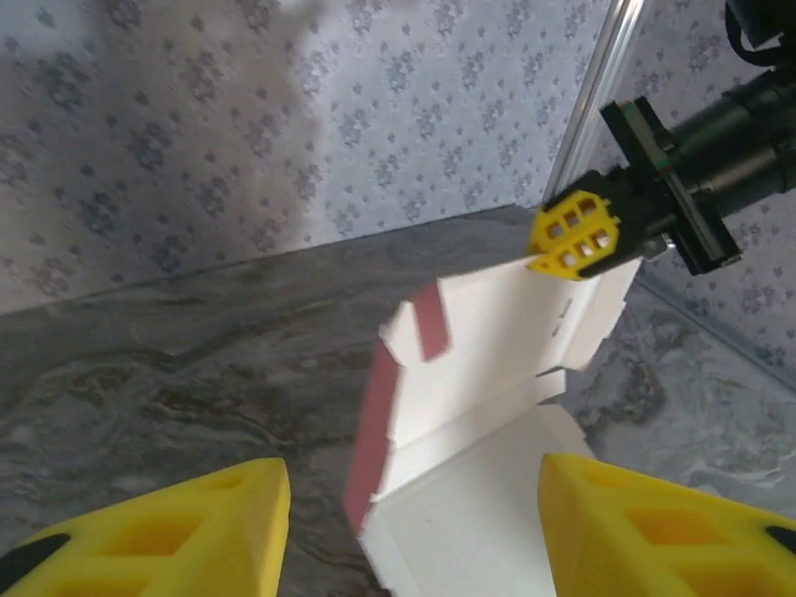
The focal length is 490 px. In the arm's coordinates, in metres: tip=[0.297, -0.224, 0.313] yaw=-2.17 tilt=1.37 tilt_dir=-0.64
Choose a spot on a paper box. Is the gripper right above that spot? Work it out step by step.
Paper box: at (454, 435)
Where the gripper would land: below the picture
Offset right in the picture: about 0.070 m
Offset up in the picture: about 0.178 m
Picture right, in the arm's axes = (cos(yaw), sin(yaw)) = (cos(-2.17), sin(-2.17)) = (-0.564, -0.826)
Picture up, in the arm's axes = (-sin(yaw), cos(yaw)) = (0.826, -0.564)
Move = offset right * picture right + offset up * picture up = 0.070 * (-0.564, -0.826) + 0.178 * (0.826, -0.564) = (0.108, -0.158) m
New position = tip + move = (0.297, -0.224) + (0.108, -0.158) = (0.405, -0.382) m
Length of the move = sqrt(0.108^2 + (-0.158)^2) = 0.191 m
Lined up (within 0.02 m)? 0.191 >= 0.02, so no
